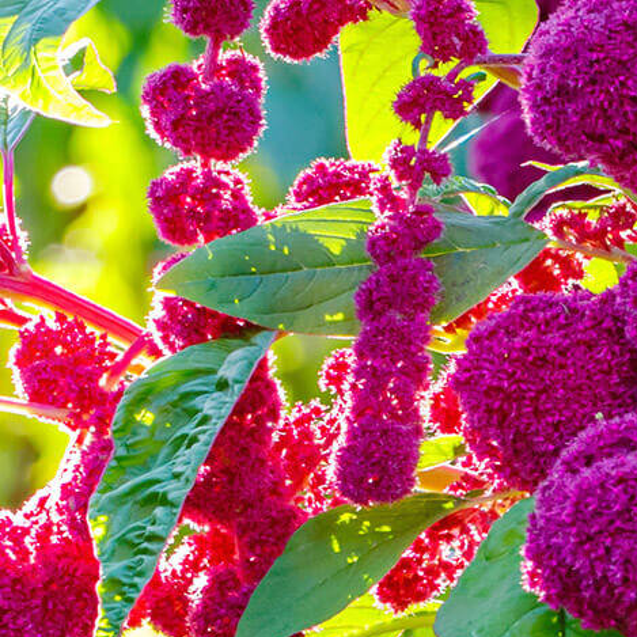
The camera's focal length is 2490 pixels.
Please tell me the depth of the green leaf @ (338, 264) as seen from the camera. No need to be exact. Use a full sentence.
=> The green leaf @ (338, 264) sits 49 cm from the camera.
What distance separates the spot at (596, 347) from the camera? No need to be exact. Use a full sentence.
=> The depth of the spot at (596, 347) is 45 cm.
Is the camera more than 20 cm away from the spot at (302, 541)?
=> yep
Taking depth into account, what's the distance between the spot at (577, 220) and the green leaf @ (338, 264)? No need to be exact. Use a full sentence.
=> The distance separating the spot at (577, 220) and the green leaf @ (338, 264) is roughly 6 cm.
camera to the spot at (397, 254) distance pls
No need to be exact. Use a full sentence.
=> The depth at the spot at (397, 254) is 47 cm.
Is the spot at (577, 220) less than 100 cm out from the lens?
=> yep
